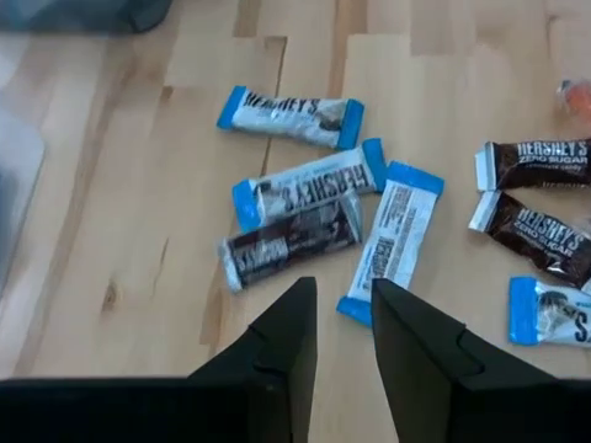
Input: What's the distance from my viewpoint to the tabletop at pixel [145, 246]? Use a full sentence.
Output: The distance between the lens and the tabletop at pixel [145, 246] is 248mm.
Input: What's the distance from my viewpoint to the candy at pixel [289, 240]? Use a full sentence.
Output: The distance between the lens and the candy at pixel [289, 240] is 223mm.
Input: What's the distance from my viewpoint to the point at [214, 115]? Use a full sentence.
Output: The distance between the lens and the point at [214, 115] is 276mm.
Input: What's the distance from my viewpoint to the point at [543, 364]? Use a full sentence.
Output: The distance between the lens and the point at [543, 364] is 189mm.
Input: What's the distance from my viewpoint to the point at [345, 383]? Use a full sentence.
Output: The distance between the lens and the point at [345, 383] is 201mm.
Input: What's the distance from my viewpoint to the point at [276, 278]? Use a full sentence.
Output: The distance between the lens and the point at [276, 278] is 227mm.
